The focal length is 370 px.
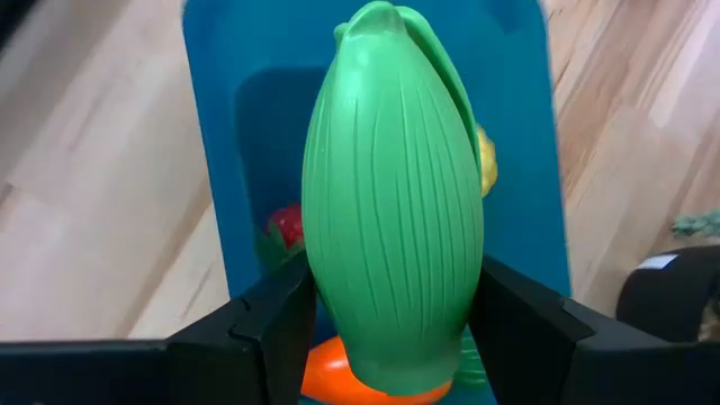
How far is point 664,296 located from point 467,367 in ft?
0.416

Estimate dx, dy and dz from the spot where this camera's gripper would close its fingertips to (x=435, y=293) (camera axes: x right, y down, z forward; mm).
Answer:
(6, 0, -29)

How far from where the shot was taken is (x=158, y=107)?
159mm

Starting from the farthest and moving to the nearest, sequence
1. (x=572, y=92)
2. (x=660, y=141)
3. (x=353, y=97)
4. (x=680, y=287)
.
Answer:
(x=660, y=141), (x=572, y=92), (x=680, y=287), (x=353, y=97)

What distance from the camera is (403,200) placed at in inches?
2.93

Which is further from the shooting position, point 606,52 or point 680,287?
point 606,52

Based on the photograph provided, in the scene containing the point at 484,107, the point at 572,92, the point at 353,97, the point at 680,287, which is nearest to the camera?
the point at 353,97

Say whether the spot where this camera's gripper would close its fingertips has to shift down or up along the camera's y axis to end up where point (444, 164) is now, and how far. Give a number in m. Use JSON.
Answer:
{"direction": "up", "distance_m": 0.028}

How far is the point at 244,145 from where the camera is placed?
0.169 m

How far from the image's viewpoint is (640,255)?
243 mm

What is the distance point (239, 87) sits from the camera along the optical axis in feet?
0.550

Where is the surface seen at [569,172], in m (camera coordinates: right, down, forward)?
(0.128, -0.020, 0.224)

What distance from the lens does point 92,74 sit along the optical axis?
15.2cm

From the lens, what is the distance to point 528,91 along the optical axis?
144 millimetres

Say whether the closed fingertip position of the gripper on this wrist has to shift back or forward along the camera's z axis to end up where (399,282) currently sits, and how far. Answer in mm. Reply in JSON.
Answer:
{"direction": "back", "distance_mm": 31}

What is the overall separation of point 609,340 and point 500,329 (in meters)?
0.027

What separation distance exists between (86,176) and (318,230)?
13.0cm

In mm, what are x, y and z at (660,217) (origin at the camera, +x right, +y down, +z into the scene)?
(204, 8, 247)

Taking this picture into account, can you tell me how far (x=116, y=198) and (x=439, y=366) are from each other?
5.81 inches

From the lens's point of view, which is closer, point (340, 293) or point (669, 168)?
point (340, 293)

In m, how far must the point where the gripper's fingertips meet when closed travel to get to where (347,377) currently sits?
0.073

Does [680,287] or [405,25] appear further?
[680,287]

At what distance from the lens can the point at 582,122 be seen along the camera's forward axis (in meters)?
0.225

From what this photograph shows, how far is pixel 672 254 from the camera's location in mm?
215

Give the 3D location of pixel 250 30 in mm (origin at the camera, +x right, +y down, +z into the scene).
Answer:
(-52, -80, 167)
